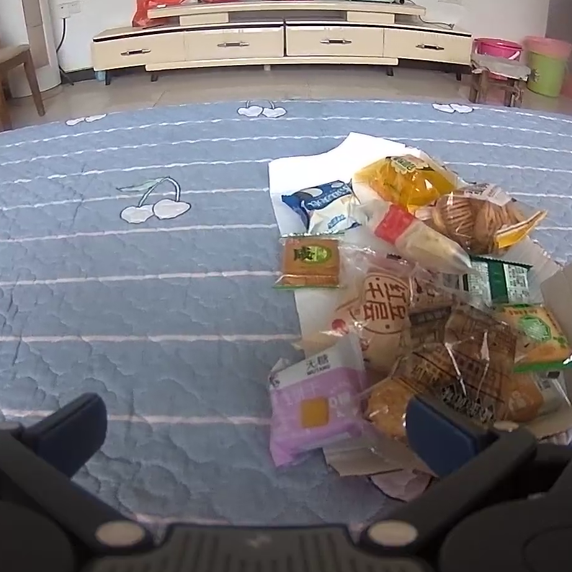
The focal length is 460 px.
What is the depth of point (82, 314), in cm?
33.5
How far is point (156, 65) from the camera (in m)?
2.492
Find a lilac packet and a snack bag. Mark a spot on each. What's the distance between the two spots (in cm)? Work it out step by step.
Lilac packet: at (317, 393), depth: about 23.2 cm
Snack bag: at (410, 180), depth: about 38.2 cm
Difference across the image: about 18.0 cm
Depth difference = 38.2 - 23.2 = 15.0 cm
Distance = sqrt(difference across the image^2 + depth difference^2) = sqrt(18.0^2 + 15.0^2) = 23.4 cm
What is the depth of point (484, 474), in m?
0.072
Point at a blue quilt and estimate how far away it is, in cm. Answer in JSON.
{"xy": [100, 254], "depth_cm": 39.2}
